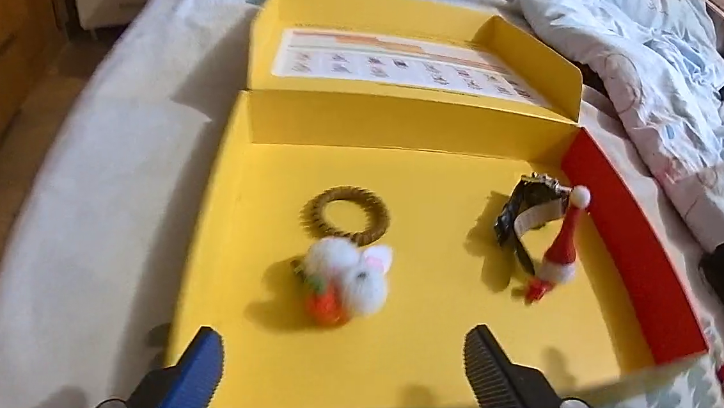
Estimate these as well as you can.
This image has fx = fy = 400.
Q: In the actual world, the white fluffy bunny charm near (346,280) is how far from the little Santa hat clip near (556,269)?
A: 15.2 centimeters
Q: How wide is the white fluffy bunny charm near (346,280), for grasping purposes?
A: 4.8 centimeters
Q: Report the depth value at the white fluffy bunny charm near (346,280).
A: 21.3 centimeters
